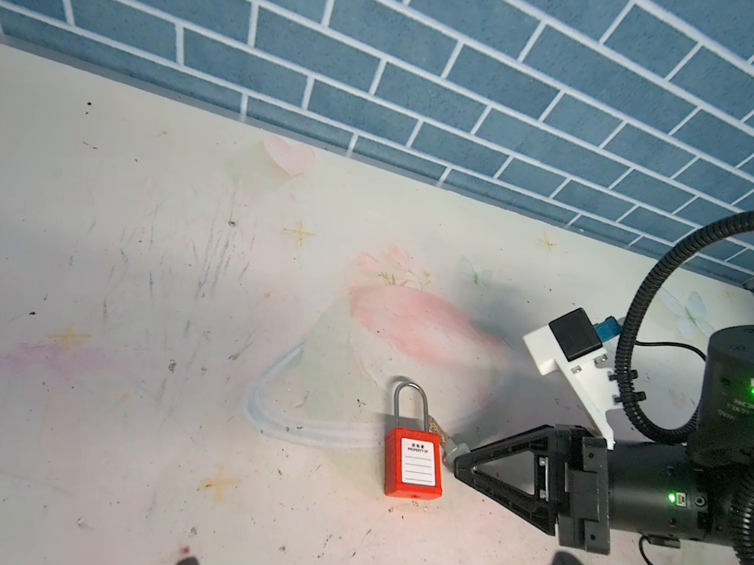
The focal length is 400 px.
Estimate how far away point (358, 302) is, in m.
0.37
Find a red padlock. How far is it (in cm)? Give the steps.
Pixel: (409, 445)
Opposite edges: (386, 441), (438, 439)
Span in pixels = sqrt((438 - 386)^2 + (441 - 439)^2) = 52 px
True span: about 4.2 cm
Depth = focal length * true span / span in pixels = 400 * 4.2 / 52 = 32.3 cm
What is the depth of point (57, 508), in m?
0.23
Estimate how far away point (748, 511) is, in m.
0.22
